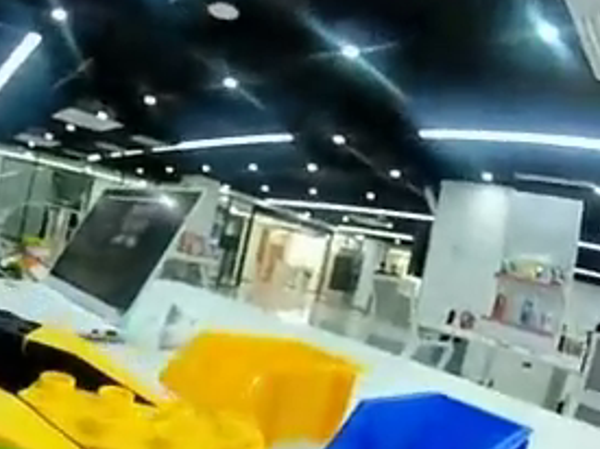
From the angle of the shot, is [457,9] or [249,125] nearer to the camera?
[457,9]

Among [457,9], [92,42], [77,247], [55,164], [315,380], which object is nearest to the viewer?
[315,380]

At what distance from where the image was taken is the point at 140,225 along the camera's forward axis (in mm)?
733

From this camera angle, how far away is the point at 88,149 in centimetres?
500.3

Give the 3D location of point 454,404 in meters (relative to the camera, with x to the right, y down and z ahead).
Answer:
(0.155, 0.160, 0.396)

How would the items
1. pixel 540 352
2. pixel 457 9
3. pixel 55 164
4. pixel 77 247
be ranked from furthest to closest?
pixel 55 164, pixel 540 352, pixel 457 9, pixel 77 247

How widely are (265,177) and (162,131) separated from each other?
50.79 inches

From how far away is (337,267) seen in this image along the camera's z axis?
16.818 ft

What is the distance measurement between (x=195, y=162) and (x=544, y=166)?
3.950 meters

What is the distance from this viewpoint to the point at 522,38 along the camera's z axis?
270.4 cm

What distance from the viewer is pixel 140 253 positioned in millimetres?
676

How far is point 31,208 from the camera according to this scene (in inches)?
184.19

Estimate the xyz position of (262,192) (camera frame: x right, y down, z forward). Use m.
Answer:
(-0.414, -0.359, 5.233)

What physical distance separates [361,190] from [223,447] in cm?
531.8

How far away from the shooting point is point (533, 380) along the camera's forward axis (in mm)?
2688

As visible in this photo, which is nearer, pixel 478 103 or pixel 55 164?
pixel 478 103

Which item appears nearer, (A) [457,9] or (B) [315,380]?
(B) [315,380]

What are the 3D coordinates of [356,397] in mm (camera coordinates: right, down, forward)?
(91, 245, 633)

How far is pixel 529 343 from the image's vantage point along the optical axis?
11.256ft

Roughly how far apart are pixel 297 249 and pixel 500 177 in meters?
2.598

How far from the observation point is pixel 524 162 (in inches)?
179.25

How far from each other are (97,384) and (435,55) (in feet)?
11.804

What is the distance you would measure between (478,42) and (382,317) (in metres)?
2.037
